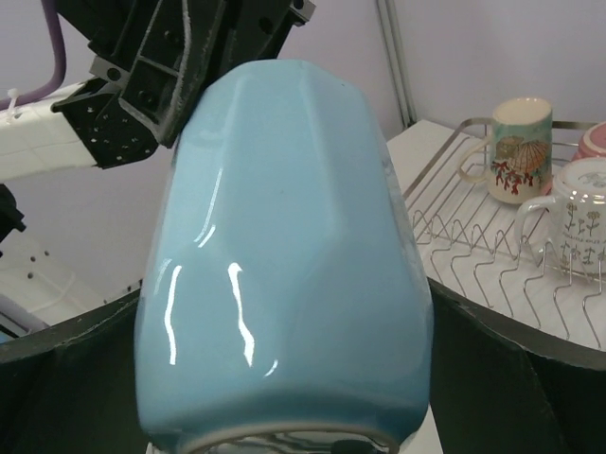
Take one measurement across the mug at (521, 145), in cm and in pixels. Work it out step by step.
Real size ≈ 15.2 cm
Opposite edges: (489, 191), (551, 105)
Apparent size = √((551 - 489)² + (191 - 105)²) = 106 px
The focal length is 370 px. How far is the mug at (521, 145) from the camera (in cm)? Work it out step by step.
Distance = focal length · real size / apparent size = 370 · 15.2 / 106 = 53.1 cm
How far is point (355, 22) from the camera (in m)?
0.791
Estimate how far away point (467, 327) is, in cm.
9.6
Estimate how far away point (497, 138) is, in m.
0.542
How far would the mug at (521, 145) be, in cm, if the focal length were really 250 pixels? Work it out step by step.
Distance = focal length · real size / apparent size = 250 · 15.2 / 106 = 35.8 cm
